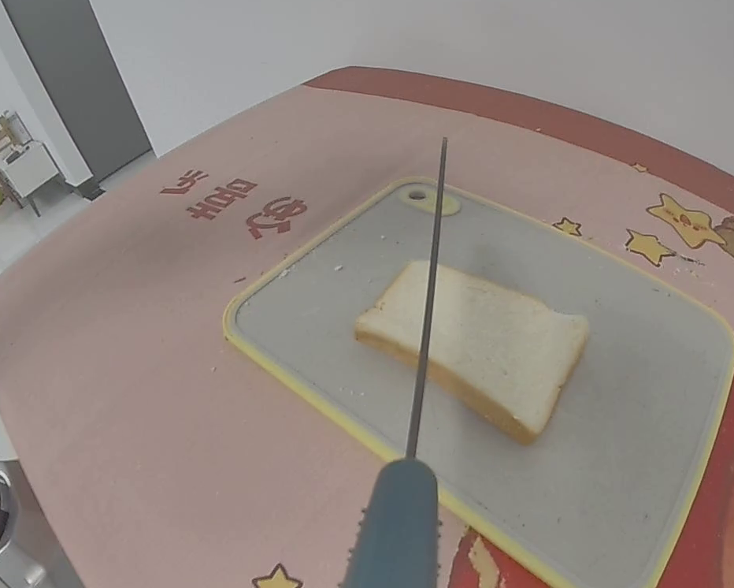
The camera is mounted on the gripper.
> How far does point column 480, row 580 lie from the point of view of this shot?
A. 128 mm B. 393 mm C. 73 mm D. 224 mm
A
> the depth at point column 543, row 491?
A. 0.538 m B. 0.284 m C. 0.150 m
C
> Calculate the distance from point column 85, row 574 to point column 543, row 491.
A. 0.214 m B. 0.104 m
A
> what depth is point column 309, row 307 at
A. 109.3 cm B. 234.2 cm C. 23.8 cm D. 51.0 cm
C
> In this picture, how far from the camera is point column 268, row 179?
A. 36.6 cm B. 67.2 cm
A
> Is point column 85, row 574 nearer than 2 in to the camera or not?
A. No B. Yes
A
